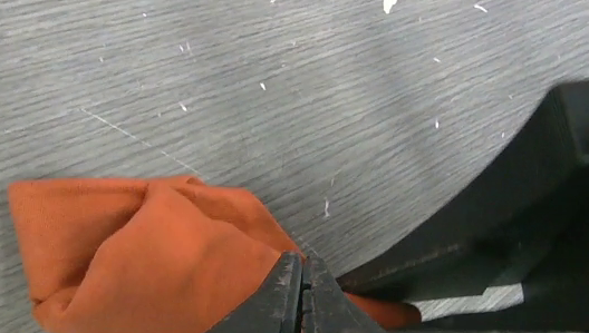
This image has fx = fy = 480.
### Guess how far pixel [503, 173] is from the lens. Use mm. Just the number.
123

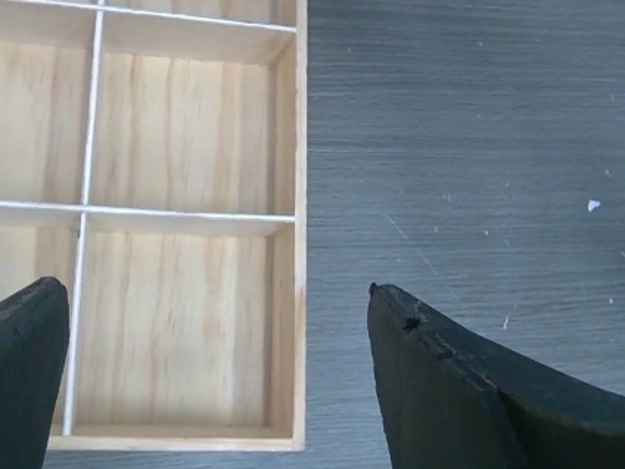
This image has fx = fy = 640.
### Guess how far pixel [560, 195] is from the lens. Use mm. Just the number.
440

